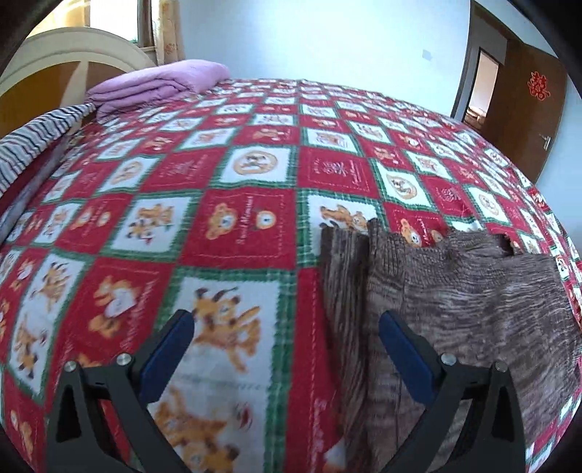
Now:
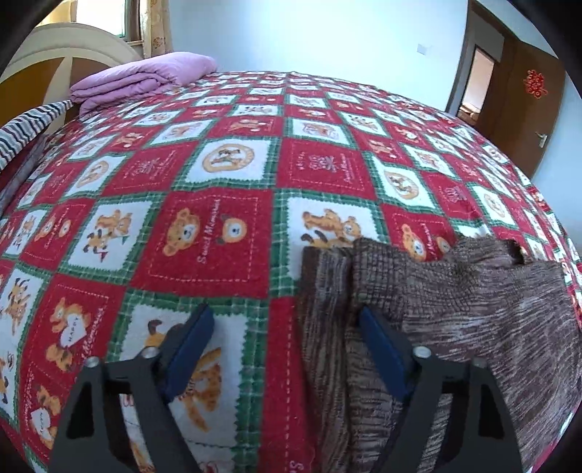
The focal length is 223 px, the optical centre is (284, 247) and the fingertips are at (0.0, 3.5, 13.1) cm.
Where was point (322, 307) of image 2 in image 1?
[337, 269]
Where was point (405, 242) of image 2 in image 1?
[403, 232]
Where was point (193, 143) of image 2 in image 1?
[222, 149]
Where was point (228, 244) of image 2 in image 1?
[261, 230]
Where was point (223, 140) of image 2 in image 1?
[248, 147]
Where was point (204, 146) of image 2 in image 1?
[233, 152]
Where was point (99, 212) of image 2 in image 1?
[139, 205]
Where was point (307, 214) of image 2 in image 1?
[324, 208]
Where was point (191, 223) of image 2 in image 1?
[229, 215]
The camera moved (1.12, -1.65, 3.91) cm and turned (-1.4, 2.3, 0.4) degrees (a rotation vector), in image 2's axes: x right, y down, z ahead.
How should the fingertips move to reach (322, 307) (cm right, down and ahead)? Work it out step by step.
In image 1: (337, 269)
Lens distortion: small
Without the rotation = (337, 269) rotated by (1.4, -2.3, -0.4) degrees = (328, 263)
Parallax in y = 263 - 307 = -44 px
Pixels from centre = 263 - 247 = 16 px
Depth = (focal length * move down - pixels from centre * move ahead) / parallax = (223 * (-1.65) - 16 * 3.91) / (-44) = (-367.95 - 62.56) / (-44) = -430.51 / (-44) = 9.8 cm
Right of the camera = (x - centre x) * depth / focal length = (322 - 284) * 9.8 / 223 = 1.7 cm
Down from the camera = (y - centre y) * depth / focal length = (307 - 247) * 9.8 / 223 = 2.6 cm
From the fingertips = (right, down, depth) - fingertips = (1.7, 2.6, 9.8) - (0.0, 3.5, 13.1) = (1.7, -0.9, -3.3) cm
If I closed now, would that point be between the fingertips? maybe
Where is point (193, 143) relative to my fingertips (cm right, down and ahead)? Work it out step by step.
In image 1: (222, 149)
Lens distortion: too large to triangulate
Estimated depth ~ 23.1 cm
Right of the camera ~ -10.9 cm
Down from the camera ~ -12.4 cm
From the fingertips = (right, down, depth) - fingertips = (-10.9, -12.4, 23.1) - (0.0, 3.5, 13.1) = (-10.9, -15.9, 10.0) cm
If I closed now, would that point be between the fingertips? no
